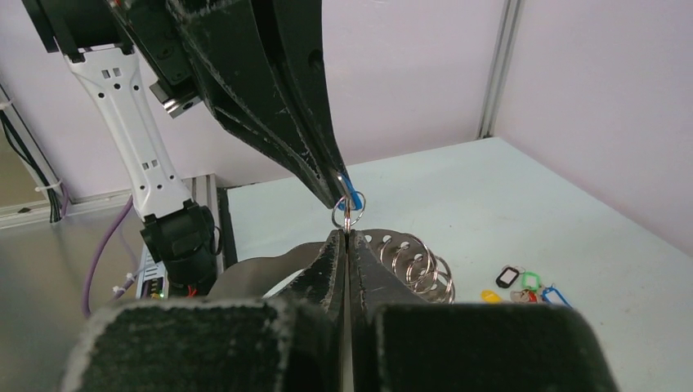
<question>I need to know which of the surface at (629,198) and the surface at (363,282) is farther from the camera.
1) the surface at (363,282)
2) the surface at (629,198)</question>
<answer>2</answer>
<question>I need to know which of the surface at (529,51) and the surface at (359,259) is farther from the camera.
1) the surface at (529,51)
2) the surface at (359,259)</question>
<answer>1</answer>
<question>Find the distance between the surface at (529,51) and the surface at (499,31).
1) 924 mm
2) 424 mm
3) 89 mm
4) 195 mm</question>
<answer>3</answer>
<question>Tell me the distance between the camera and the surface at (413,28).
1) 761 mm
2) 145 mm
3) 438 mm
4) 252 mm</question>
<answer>1</answer>
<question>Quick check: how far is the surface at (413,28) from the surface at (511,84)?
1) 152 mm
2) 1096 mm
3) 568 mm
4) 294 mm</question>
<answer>4</answer>
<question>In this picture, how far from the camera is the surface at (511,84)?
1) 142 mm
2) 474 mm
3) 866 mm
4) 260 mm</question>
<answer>3</answer>
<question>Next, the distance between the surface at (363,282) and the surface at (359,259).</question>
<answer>18 mm</answer>
